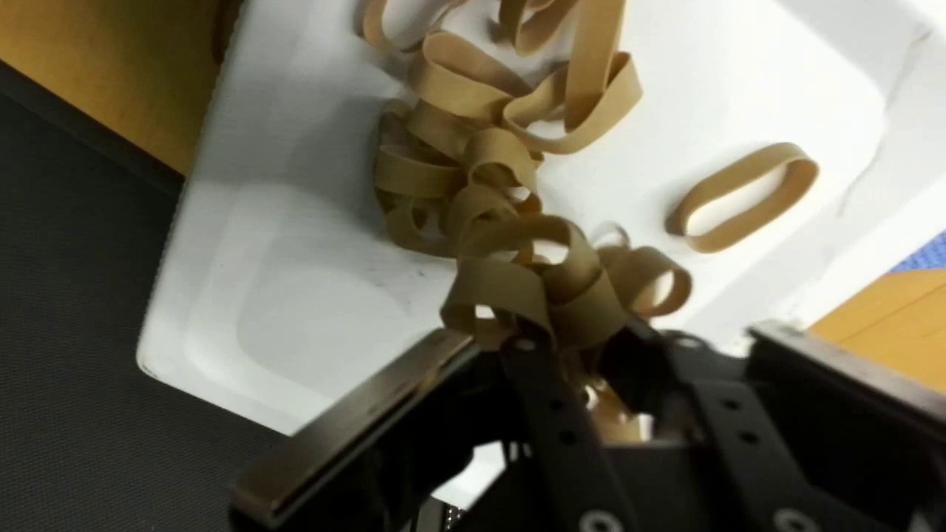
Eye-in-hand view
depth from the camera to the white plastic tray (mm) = 268
